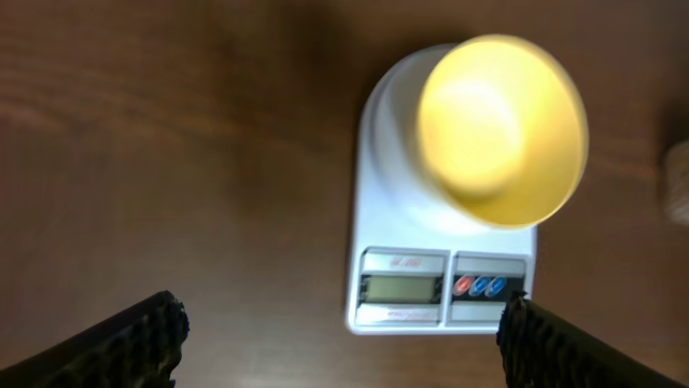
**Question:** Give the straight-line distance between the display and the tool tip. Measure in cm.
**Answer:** 16.8

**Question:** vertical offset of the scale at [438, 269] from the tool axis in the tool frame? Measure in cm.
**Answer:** 9.5 down

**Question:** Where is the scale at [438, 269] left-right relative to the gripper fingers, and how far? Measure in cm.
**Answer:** 6.9 to the right

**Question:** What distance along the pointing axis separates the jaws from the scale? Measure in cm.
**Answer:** 14.1

